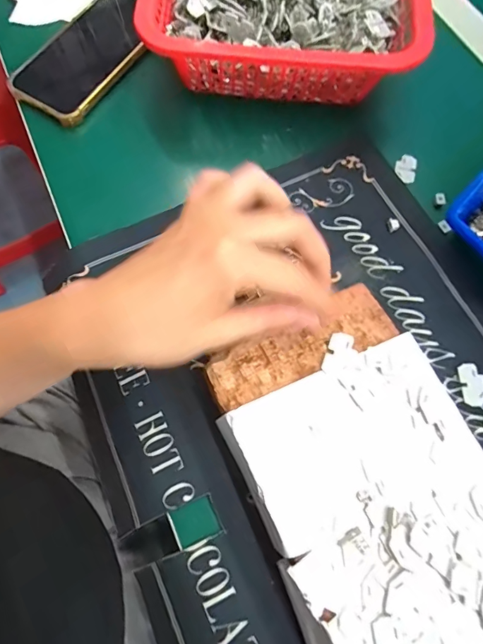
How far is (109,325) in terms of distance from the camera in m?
0.193

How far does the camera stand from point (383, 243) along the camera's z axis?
1.045ft

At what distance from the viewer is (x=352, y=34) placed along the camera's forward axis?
310 millimetres

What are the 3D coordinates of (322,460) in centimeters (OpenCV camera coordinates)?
(4.1, 7.0, 22.8)

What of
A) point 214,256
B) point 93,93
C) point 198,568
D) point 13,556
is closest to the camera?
point 214,256

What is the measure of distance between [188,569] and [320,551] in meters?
0.084

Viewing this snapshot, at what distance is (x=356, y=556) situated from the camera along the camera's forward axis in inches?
8.48

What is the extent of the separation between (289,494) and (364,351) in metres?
0.086

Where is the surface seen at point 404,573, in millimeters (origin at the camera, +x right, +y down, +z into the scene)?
(75, 115, 213)

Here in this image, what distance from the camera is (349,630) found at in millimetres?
208

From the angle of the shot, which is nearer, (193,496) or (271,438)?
(271,438)

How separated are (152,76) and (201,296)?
0.948ft

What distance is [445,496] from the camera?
0.226 m

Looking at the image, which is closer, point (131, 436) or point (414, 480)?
point (414, 480)

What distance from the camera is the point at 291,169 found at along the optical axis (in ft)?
1.097

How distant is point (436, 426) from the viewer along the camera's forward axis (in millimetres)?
233

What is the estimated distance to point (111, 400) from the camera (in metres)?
0.281

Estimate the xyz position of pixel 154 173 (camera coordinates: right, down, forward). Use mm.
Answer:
(-75, -128, 352)

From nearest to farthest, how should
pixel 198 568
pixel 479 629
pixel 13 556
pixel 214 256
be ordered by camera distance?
pixel 214 256 < pixel 479 629 < pixel 198 568 < pixel 13 556

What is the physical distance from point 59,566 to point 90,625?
41 millimetres

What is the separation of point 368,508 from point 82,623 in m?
0.208

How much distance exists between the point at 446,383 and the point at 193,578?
197 millimetres

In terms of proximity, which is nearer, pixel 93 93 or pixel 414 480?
pixel 414 480
